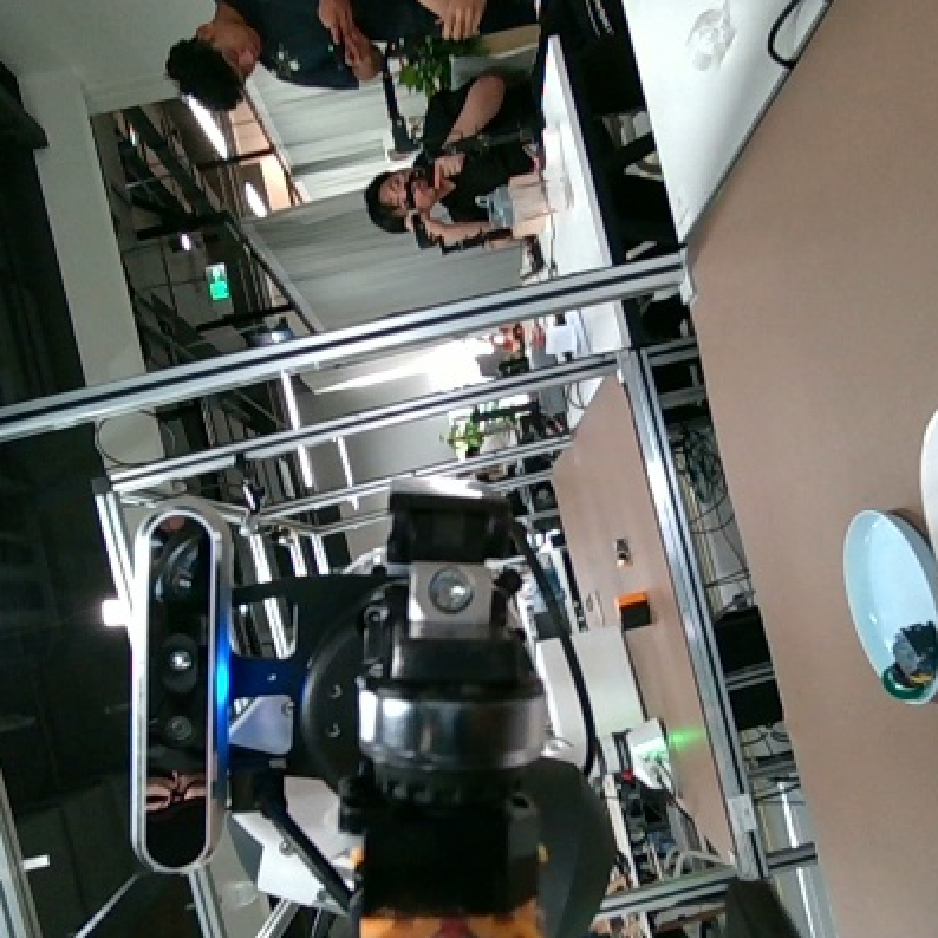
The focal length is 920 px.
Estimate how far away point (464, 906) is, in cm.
17.4
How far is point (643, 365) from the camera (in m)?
2.01
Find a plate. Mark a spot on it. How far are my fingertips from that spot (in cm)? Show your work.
Where the fingertips would meet: pixel (463, 899), depth ≈ 16.4 cm
Plate: pixel (891, 575), depth ≈ 84.5 cm
Ahead = object depth - fingertip depth = 84.5 - 16.4 = 68.1 cm
Right of the fingertips ≈ 35.2 cm
Down from the fingertips ≈ -5.1 cm
Distance = sqrt(ahead^2 + right^2 + down^2) = sqrt(68.1^2 + 35.2^2 + (-5.1)^2) = 76.8 cm
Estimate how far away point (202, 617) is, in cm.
29.6
